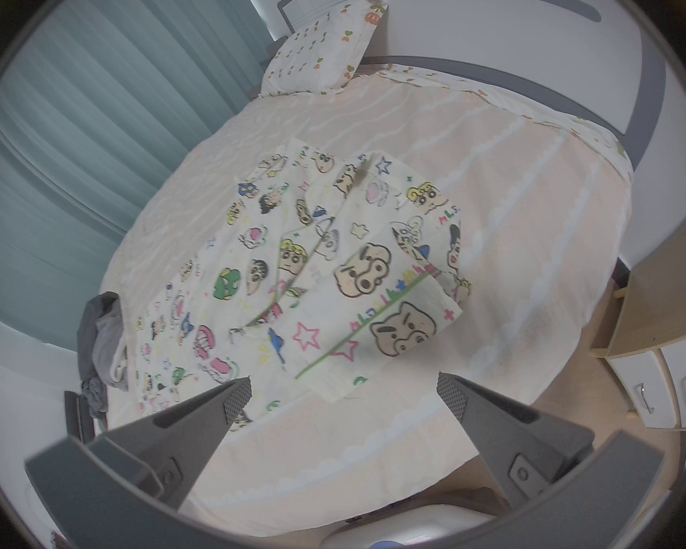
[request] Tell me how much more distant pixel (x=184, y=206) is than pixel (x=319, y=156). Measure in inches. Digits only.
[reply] 7.8
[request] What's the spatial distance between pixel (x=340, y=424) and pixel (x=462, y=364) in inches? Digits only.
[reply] 4.7
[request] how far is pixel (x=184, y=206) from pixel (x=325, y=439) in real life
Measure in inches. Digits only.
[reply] 26.9
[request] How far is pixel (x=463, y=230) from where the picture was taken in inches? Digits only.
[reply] 7.4
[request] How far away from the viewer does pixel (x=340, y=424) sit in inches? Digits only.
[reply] 6.0
